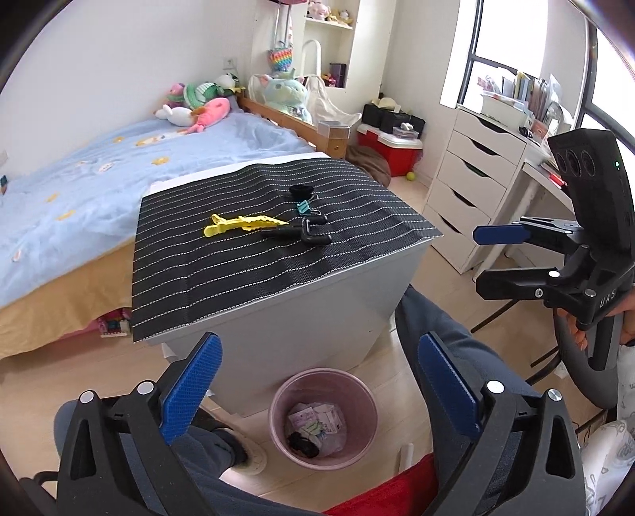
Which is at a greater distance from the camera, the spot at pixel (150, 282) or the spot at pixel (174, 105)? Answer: The spot at pixel (174, 105) lies farther out.
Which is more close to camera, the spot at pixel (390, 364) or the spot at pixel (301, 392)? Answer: Looks like the spot at pixel (301, 392).
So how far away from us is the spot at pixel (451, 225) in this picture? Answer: It's about 100.0 cm away.
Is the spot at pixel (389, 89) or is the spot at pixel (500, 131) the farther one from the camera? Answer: The spot at pixel (389, 89), it's more distant.
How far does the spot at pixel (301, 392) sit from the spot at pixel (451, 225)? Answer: It comes to 94.2 cm.
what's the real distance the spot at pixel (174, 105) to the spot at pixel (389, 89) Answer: The distance is about 154.9 cm.
